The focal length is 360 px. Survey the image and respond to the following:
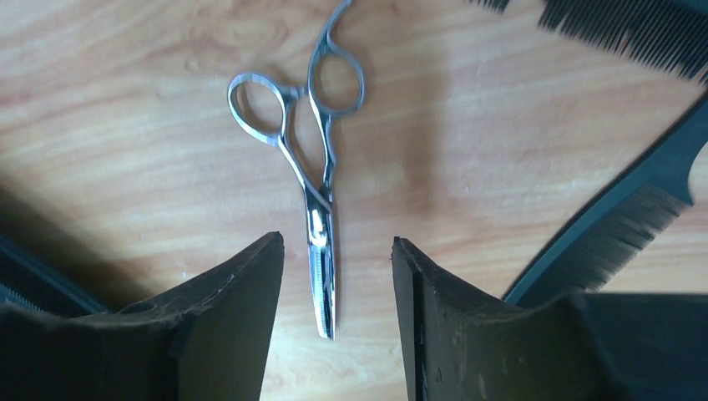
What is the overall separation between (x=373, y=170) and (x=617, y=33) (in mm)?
100

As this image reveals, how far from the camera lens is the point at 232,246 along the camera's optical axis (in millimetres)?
186

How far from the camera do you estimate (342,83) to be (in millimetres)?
143

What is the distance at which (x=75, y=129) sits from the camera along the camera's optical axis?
166 mm

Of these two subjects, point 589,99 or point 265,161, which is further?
point 265,161

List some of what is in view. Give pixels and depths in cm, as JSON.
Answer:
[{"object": "black comb", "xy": [609, 233], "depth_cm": 15.6}]

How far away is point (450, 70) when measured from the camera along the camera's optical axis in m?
0.136

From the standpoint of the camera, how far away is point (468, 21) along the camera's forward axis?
12.8 cm

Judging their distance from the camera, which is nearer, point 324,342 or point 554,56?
point 554,56

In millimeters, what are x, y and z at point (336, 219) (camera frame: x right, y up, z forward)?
(-6, -10, 171)

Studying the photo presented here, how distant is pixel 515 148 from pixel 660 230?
7.5 cm

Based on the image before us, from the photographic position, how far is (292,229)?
0.177 meters

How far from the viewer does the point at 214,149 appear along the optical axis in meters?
0.162

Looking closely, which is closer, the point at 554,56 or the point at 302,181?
the point at 554,56

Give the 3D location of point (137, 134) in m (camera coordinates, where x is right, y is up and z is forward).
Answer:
(-0.098, 0.029, 0.164)

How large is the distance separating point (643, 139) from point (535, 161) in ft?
0.130

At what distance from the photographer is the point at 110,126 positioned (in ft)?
0.536

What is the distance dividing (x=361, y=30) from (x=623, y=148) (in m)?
0.113
